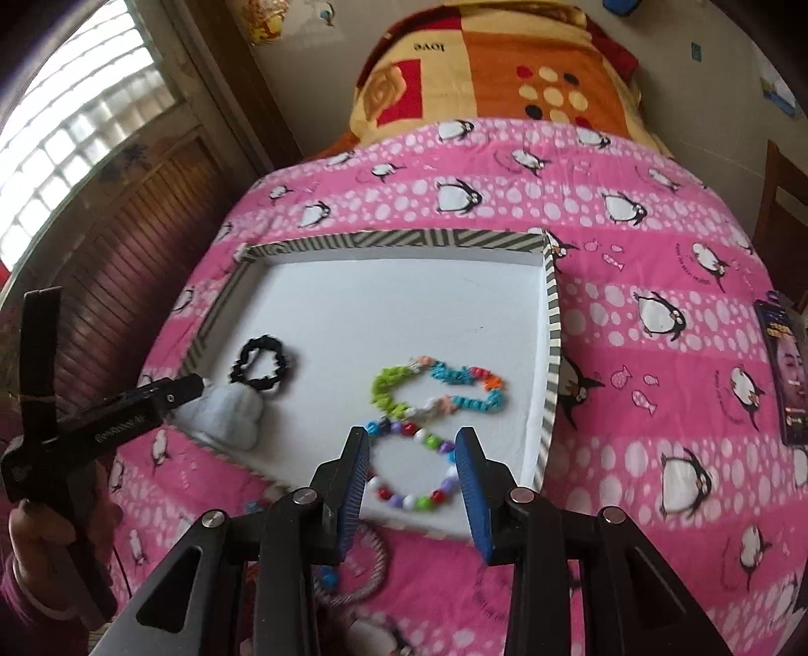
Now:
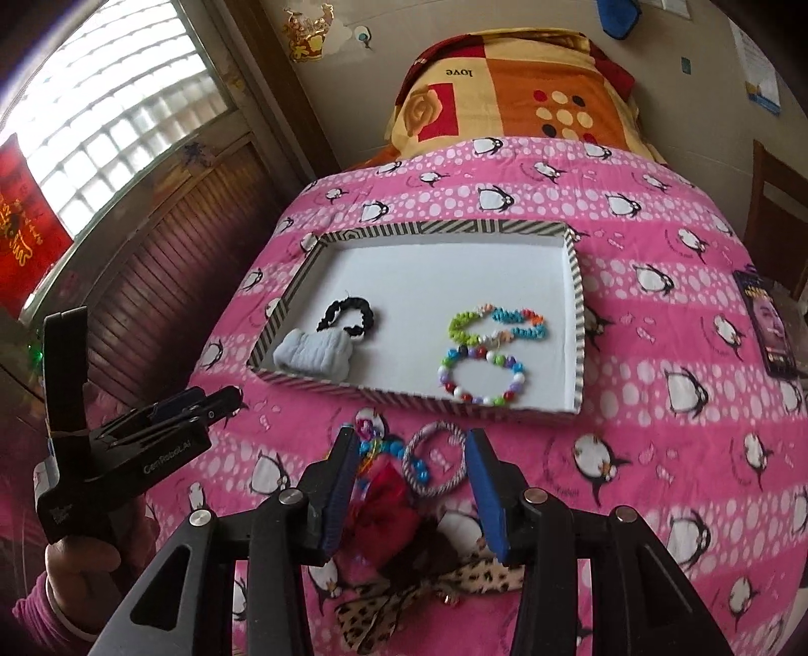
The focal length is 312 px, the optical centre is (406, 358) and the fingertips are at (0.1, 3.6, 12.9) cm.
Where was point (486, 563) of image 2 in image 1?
out of view
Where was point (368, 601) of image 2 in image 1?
out of view
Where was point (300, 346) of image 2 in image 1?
[204, 403]
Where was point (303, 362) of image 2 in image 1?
[204, 424]
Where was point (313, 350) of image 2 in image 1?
[214, 412]
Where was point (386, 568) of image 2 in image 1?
out of view
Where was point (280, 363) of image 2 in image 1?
[184, 422]
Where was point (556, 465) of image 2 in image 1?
[491, 587]
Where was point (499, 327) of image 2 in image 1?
[439, 390]
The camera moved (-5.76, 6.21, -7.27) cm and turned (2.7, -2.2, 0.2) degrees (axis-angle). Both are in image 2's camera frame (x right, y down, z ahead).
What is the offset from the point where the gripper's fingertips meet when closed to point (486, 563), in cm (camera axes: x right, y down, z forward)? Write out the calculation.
In image 1: out of view, so can't triangulate
Estimated depth ≈ 16.4 cm
Right of the camera ≈ 5.1 cm
Down from the camera ≈ 13.2 cm
Offset = (right, down, depth) - fingertips = (5.1, 13.2, 16.4) - (0.1, 3.6, 12.9) = (5.0, 9.6, 3.5) cm
Between the fingers? no
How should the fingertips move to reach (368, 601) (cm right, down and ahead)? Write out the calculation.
In image 1: out of view, so can't triangulate
Estimated depth ≈ 17.4 cm
Right of the camera ≈ -2.8 cm
Down from the camera ≈ 17.6 cm
Offset = (right, down, depth) - fingertips = (-2.8, 17.6, 17.4) - (0.1, 3.6, 12.9) = (-2.9, 14.0, 4.5) cm
Between the fingers? no
